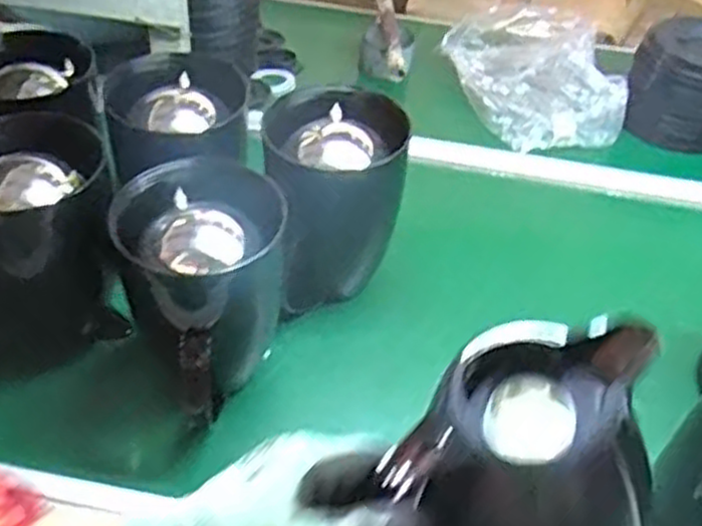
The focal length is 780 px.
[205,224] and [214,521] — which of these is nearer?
[214,521]

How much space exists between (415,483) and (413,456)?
0.012m

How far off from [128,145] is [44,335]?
199 mm

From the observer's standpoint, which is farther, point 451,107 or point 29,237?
point 451,107

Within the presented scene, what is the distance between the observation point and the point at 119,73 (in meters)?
0.726

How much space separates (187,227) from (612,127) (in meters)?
0.643

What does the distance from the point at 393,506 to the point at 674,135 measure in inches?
32.88

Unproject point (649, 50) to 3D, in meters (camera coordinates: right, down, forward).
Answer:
(0.383, -0.273, 1.008)

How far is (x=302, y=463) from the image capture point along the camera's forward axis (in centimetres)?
34.4

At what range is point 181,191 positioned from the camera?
621mm

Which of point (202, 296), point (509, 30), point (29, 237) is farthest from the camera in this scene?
point (509, 30)

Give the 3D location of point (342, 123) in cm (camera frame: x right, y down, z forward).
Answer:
(-0.7, -12.7, 71.3)

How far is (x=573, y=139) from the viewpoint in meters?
1.000

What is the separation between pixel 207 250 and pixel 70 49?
0.286 m

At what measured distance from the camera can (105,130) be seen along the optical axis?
0.686 meters

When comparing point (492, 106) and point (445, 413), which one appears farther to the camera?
point (492, 106)

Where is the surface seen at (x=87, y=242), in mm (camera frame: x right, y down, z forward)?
(-236, -18, 696)

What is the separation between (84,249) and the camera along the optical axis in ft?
2.293

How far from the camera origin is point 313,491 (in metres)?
0.338

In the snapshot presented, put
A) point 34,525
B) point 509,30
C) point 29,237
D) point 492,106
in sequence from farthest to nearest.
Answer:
point 509,30
point 492,106
point 29,237
point 34,525

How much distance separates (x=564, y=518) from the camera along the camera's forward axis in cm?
38.2

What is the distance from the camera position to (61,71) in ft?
2.437

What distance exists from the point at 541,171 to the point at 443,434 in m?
0.685
